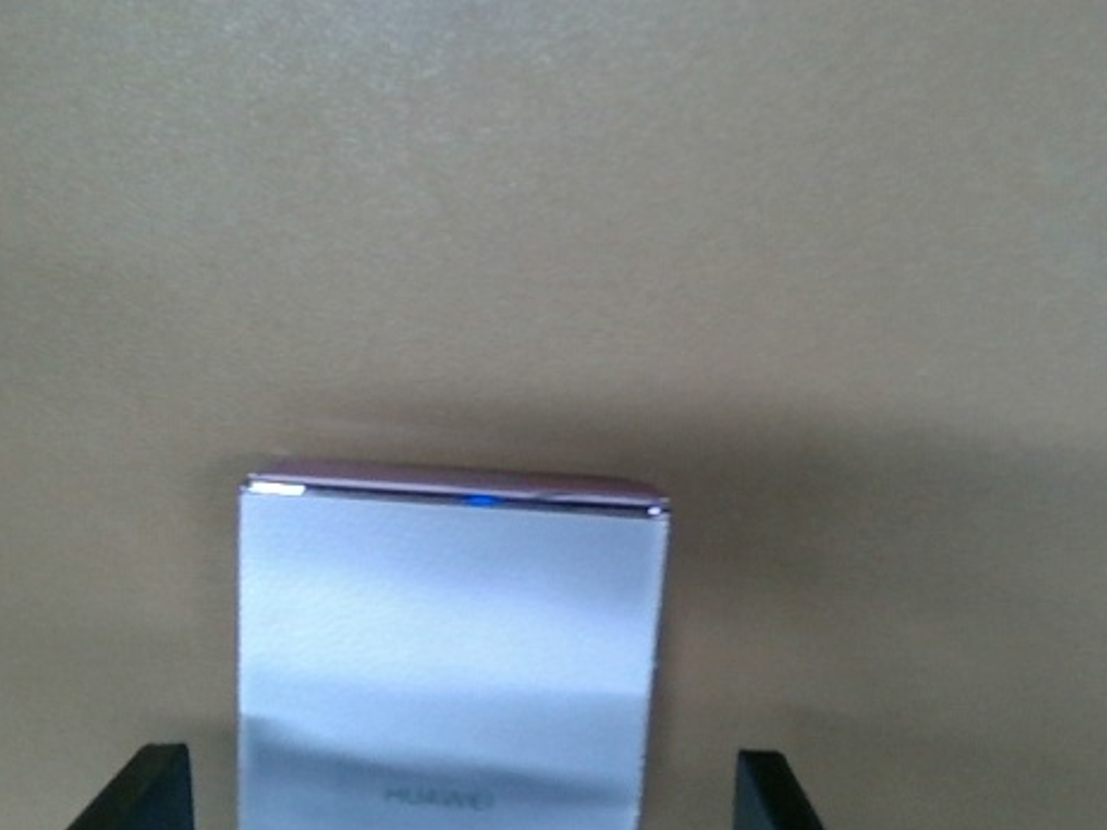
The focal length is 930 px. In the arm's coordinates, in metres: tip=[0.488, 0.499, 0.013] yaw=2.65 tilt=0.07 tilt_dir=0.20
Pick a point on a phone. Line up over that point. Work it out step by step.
Phone: at (450, 697)
Going straight down, the gripper lands at: (473, 773)
Error right in the picture: about -0.003 m
Error up in the picture: about 0.014 m
Picture right, in the arm's axes = (cos(yaw), sin(yaw)) = (cos(2.65), sin(2.65)) = (-0.882, 0.472)
Picture up, in the arm's axes = (-sin(yaw), cos(yaw)) = (-0.472, -0.882)
Move = error right * picture right + error up * picture up = -0.003 * (-0.882, 0.472) + 0.014 * (-0.472, -0.882) = (-0.004, -0.014) m
Goal = tip + move = (0.488, 0.499) + (-0.004, -0.014) = (0.484, 0.485) m
Length of the move = sqrt((-0.004)^2 + (-0.014)^2) = 0.015 m
Lined up before the move (within 0.02 m)? 0.015 < 0.02, so yes
